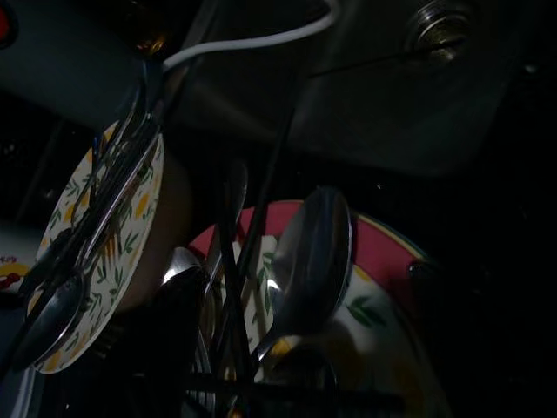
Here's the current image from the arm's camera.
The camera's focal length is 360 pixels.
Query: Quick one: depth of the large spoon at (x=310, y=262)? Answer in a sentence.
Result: The camera is 13.7 centimetres from the large spoon at (x=310, y=262).
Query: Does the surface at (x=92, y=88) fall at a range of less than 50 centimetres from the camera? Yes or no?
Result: Yes.
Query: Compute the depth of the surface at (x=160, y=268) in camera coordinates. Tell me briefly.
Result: About 21.4 centimetres from the camera.
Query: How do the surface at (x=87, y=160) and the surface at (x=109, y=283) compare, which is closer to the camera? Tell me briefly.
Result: Looks like the surface at (x=109, y=283).
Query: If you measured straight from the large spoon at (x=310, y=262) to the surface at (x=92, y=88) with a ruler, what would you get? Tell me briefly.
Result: Best guess: 32.9 centimetres.
